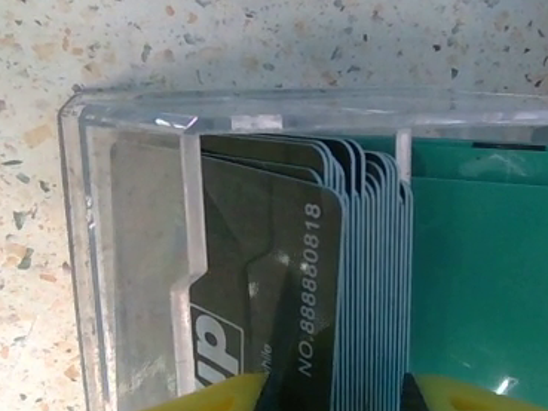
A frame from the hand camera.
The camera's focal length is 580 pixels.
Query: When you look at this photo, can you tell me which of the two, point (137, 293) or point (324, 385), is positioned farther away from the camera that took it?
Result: point (137, 293)
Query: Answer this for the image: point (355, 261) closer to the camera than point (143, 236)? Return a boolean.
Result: true
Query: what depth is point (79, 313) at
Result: 13.3 cm
